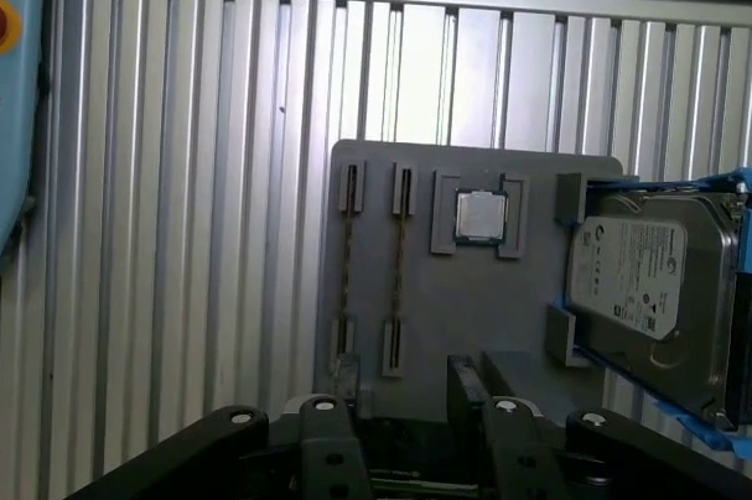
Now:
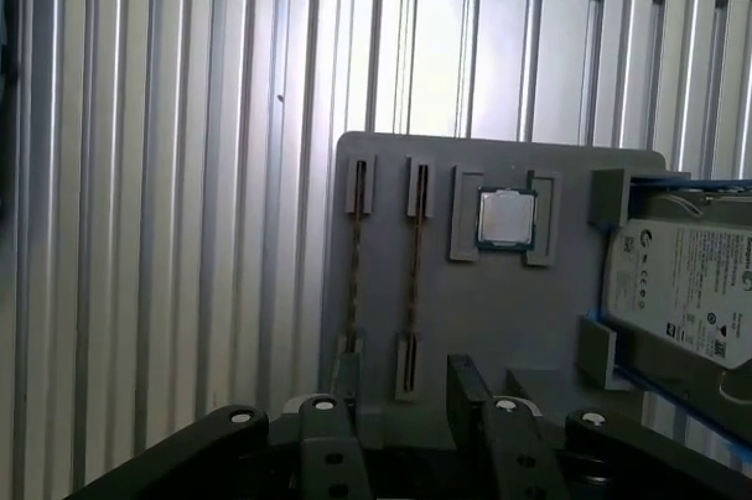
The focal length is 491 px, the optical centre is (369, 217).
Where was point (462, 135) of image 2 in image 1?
[443, 141]
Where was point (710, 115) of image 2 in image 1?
[662, 125]
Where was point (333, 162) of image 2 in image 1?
[328, 166]
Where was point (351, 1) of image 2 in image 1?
[344, 25]
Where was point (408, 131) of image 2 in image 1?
[394, 139]
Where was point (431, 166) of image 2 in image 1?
[414, 170]
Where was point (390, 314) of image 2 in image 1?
[378, 301]
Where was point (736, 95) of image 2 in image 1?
[685, 108]
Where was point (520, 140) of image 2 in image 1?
[494, 146]
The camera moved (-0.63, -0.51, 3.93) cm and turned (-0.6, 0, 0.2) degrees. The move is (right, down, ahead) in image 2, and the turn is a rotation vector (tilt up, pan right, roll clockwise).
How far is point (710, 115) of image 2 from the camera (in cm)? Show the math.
Same point in image 1: (662, 125)
Lens distortion: small
Without the rotation = (662, 125) rotated by (0.6, 0, -0.2) degrees = (662, 119)
Parallax in x = 662 - 710 = -48 px
Pixels from centre = 662 - 369 = 293 px
Depth = (focal length · move right - pixels from centre · move ahead) / parallax = (491 · (-0.63) - 293 · 3.93) / (-48) = (-309.33 - 1151.49) / (-48) = -1460.82 / (-48) = 30.4 cm
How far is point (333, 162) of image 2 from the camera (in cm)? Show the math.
Same point in image 1: (328, 166)
Lens distortion: small
Without the rotation = (328, 166) rotated by (0.6, 0, -0.2) degrees = (328, 161)
Parallax in x = 328 - 333 = -5 px, too small to triangulate
Depth by eye ≈ 30.7 cm
